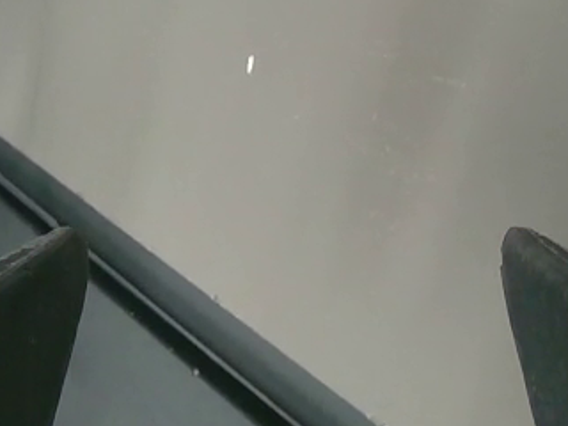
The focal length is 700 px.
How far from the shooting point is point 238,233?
0.343 metres

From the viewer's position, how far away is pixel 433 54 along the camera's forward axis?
0.266 metres

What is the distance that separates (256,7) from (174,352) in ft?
0.608

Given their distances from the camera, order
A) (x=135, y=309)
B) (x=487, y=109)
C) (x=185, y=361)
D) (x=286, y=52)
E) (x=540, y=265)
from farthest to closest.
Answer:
(x=135, y=309) → (x=185, y=361) → (x=286, y=52) → (x=487, y=109) → (x=540, y=265)

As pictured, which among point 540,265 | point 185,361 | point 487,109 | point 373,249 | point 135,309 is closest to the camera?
point 540,265

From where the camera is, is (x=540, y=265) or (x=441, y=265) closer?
(x=540, y=265)

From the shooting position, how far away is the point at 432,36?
26.6 cm

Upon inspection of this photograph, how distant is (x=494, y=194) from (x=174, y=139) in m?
0.180

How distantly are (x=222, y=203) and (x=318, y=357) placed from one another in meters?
0.089

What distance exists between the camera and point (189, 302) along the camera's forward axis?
384mm

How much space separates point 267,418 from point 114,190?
15.6cm

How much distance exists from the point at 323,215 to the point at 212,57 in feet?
0.337

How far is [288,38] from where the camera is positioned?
313mm

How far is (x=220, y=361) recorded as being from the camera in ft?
1.208

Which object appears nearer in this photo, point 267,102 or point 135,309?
point 267,102

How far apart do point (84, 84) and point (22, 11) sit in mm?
89

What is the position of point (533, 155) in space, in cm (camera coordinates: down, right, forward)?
(-2.1, 8.9, 24.5)

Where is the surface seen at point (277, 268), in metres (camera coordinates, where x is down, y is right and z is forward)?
(0.026, -0.003, 0.329)

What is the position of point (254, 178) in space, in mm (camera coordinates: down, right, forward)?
(-17, -14, 334)

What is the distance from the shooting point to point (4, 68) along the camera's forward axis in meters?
0.479

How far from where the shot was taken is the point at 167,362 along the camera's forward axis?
0.382 metres

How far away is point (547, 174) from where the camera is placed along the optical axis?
0.242 metres
